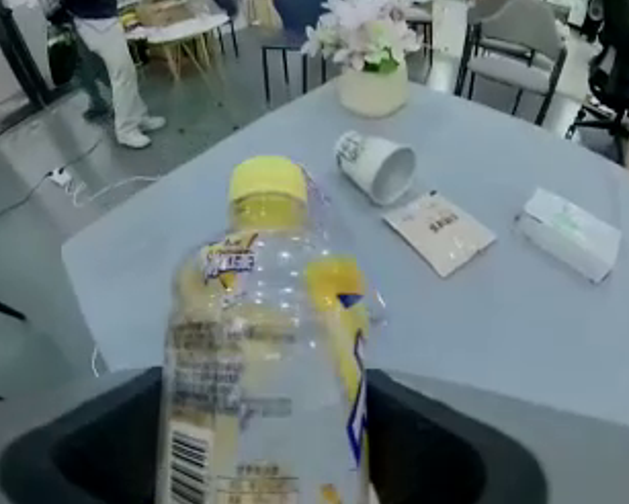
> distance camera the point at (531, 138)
around 48 cm
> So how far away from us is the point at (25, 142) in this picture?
around 212 cm
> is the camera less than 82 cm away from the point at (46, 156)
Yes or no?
no
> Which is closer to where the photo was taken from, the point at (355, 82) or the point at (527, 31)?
the point at (355, 82)
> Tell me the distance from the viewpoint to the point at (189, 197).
around 42 cm
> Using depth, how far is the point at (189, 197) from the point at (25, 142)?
around 327 cm
